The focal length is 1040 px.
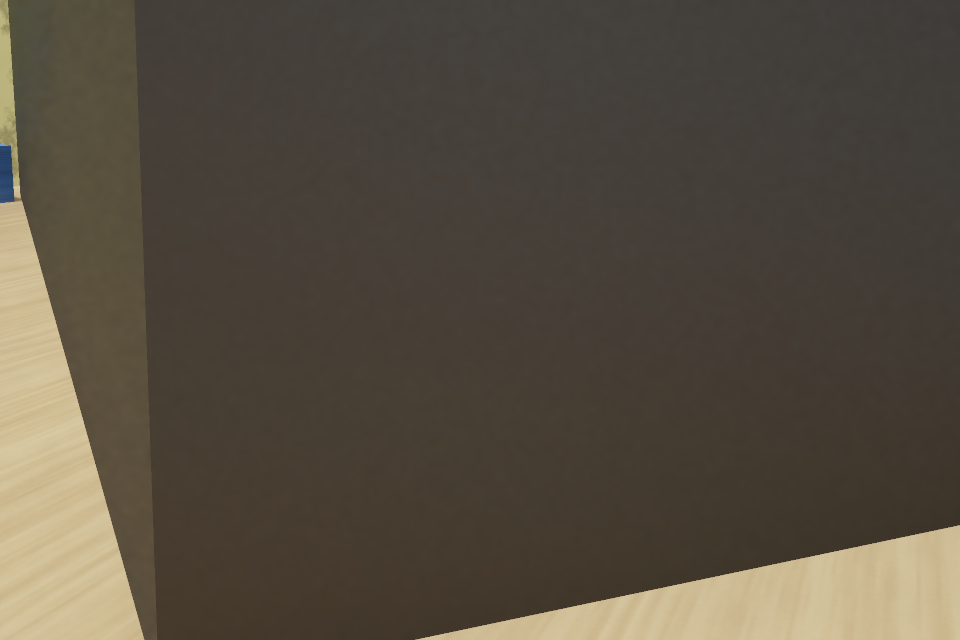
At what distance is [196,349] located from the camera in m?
0.105

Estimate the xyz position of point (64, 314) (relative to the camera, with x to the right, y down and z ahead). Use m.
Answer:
(-0.089, -0.001, 0.222)

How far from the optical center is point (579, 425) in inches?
5.01

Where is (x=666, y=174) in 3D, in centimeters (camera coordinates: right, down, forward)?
(2.2, -1.7, 12.4)

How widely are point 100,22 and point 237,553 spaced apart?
6.3 cm

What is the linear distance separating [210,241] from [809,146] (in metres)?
0.076

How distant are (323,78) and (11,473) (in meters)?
0.100

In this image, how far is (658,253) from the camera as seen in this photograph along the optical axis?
0.126m

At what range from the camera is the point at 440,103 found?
10.9 centimetres

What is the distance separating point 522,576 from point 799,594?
39 mm

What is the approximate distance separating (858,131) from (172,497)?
9.6cm

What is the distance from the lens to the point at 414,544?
121 millimetres

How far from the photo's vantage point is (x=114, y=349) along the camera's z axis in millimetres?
131

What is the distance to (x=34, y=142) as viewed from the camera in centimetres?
29.9

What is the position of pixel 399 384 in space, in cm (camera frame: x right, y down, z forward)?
(-0.9, 0.7, 11.5)

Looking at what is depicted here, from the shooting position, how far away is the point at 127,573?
0.442ft

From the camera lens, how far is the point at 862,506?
0.153 meters

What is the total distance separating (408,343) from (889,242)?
0.071m
